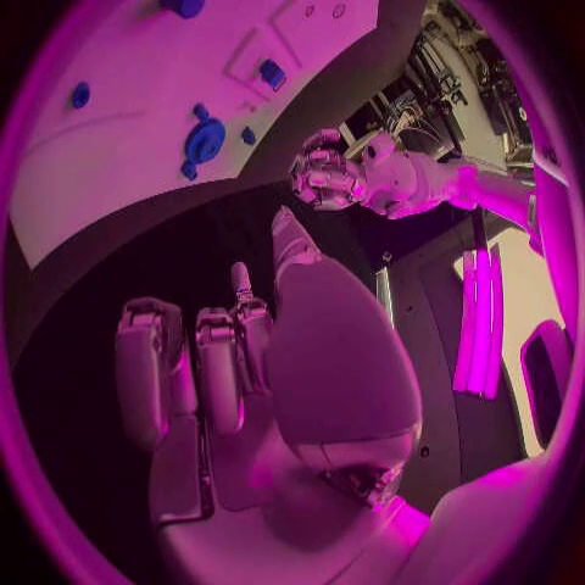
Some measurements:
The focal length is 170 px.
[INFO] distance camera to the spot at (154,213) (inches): 8.4
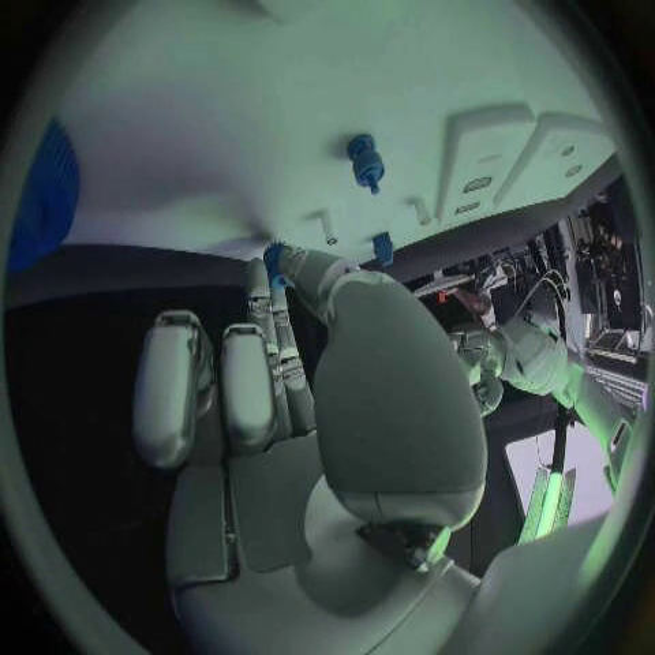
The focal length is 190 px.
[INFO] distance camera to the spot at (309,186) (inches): 3.5
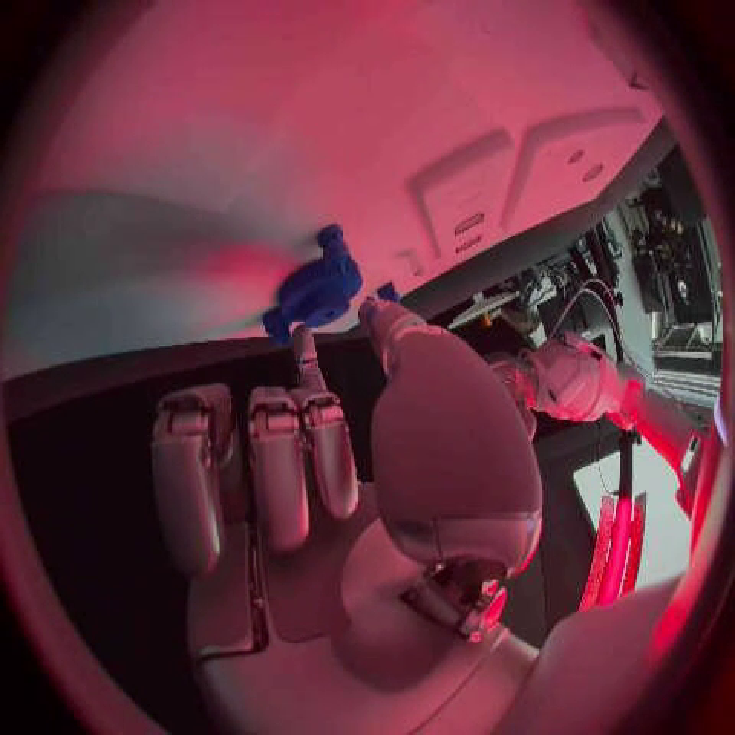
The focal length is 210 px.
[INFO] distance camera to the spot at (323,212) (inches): 3.2
